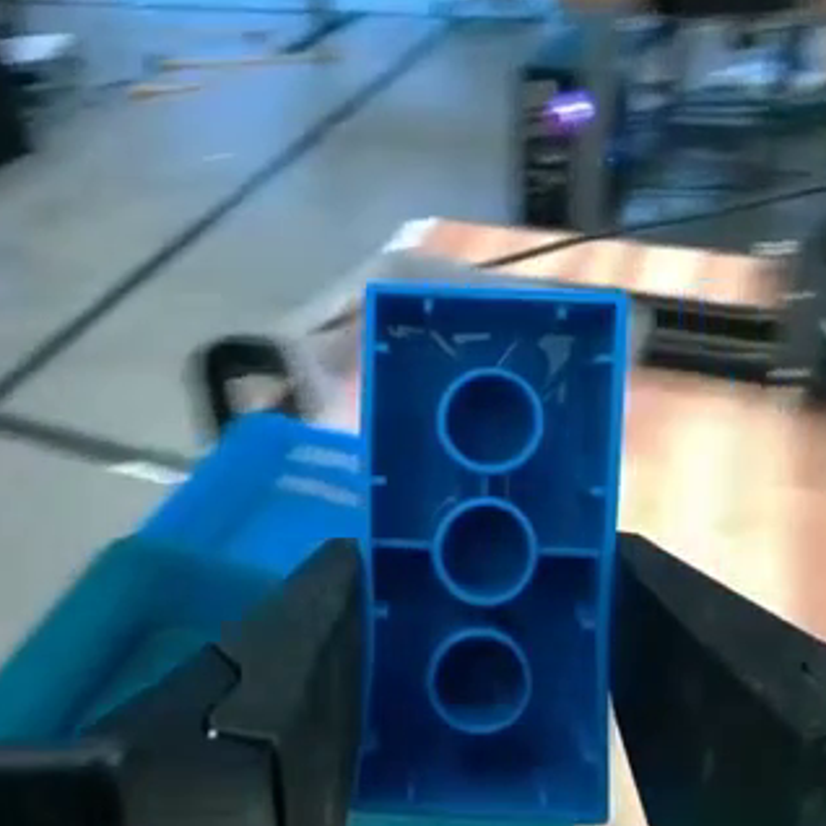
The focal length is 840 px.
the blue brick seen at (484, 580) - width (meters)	0.03
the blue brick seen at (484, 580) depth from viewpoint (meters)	0.10
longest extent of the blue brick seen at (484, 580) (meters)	0.06
